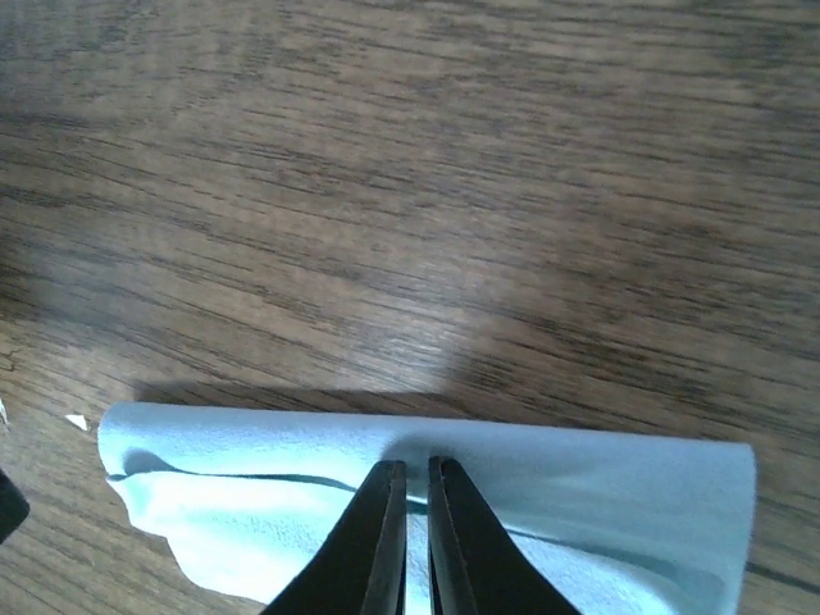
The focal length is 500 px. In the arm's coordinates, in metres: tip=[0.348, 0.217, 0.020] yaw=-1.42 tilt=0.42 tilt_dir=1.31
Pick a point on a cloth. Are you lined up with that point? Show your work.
Cloth: at (633, 522)
Spot straight below the gripper: (418, 483)
Error right in the picture ≈ 0.039 m
Error up in the picture ≈ 0.001 m
Picture right, in the arm's axes = (cos(yaw), sin(yaw)) = (cos(-1.42), sin(-1.42)) = (0.150, -0.989)
Picture up, in the arm's axes = (-sin(yaw), cos(yaw)) = (0.989, 0.150)
Move = error right × picture right + error up × picture up = 0.039 × (0.150, -0.989) + 0.001 × (0.989, 0.150) = (0.007, -0.038) m
Target = tip + move = (0.348, 0.217) + (0.007, -0.038) = (0.355, 0.179) m
Length of the move = √(0.007² + (-0.038)²) = 0.039 m
Lined up (within 0.02 m)? 0.039 ≥ 0.02, so no
